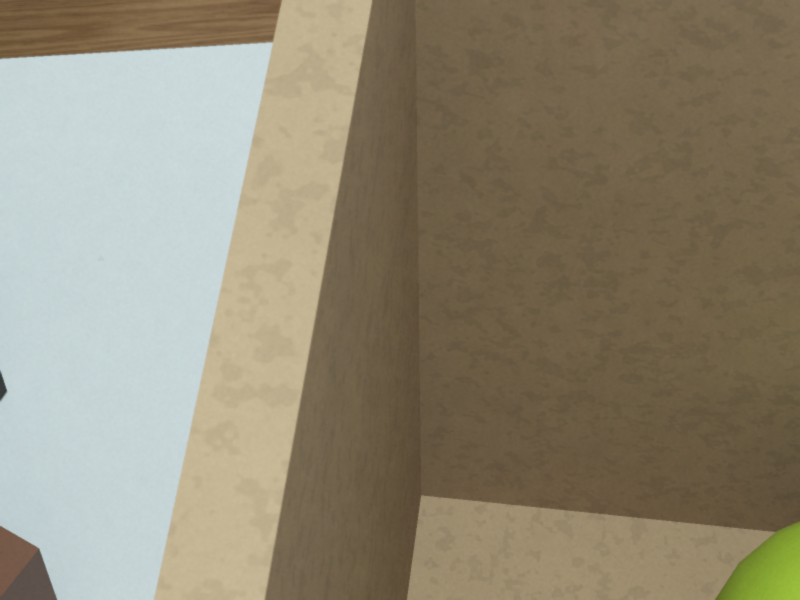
| point (x=631, y=194) depth estimate | 37 centimetres |
| point (x=505, y=451) depth estimate | 45 centimetres |
| point (x=715, y=207) depth estimate | 37 centimetres |
| point (x=445, y=237) depth estimate | 39 centimetres |
| point (x=513, y=95) depth estimate | 35 centimetres |
| point (x=223, y=135) depth estimate | 54 centimetres |
